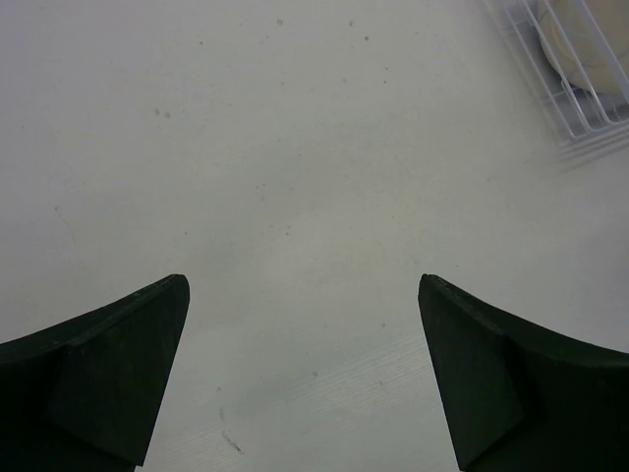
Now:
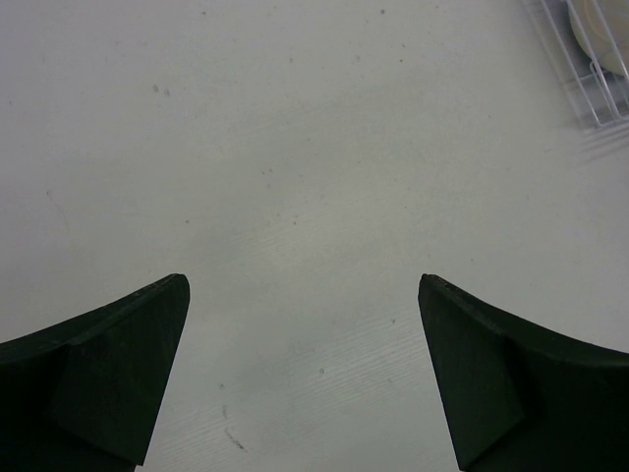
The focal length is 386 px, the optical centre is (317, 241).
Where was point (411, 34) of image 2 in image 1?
[393, 58]
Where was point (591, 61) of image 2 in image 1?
[561, 79]
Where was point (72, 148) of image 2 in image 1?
[78, 167]
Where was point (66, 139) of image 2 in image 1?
[73, 158]
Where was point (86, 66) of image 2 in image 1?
[93, 92]
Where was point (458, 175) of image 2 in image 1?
[441, 186]
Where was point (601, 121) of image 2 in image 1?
[575, 134]
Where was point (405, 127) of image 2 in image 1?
[390, 142]
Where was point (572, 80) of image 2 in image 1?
[546, 96]
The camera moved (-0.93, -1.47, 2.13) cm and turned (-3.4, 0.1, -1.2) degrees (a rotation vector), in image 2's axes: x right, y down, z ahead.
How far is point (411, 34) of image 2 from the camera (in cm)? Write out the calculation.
Same point in image 1: (393, 58)
Lens distortion: small
With the camera's turn undone = (393, 58) rotated by (3.4, -0.1, 1.2) degrees = (399, 31)
Parallax in x = 399 - 411 = -12 px
Pixels from centre = 399 - 317 = 82 px
Depth = (focal length * move right - pixels from centre * move ahead) / parallax = (386 * (-0.93) - 82 * 2.13) / (-12) = (-358.98 - 174.66) / (-12) = -533.64 / (-12) = 44.5 cm
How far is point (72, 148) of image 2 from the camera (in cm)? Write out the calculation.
Same point in image 1: (78, 167)
Lens distortion: small
With the camera's turn undone = (78, 167) rotated by (3.4, -0.1, 1.2) degrees = (76, 138)
Parallax in y = 138 - 148 = -10 px
Pixels from centre = 138 - 241 = -103 px
Depth = (focal length * move down - pixels from centre * move ahead) / parallax = (386 * (-1.47) - (-103) * 2.13) / (-10) = (-567.42 - (-219.39)) / (-10) = -348.03 / (-10) = 34.8 cm
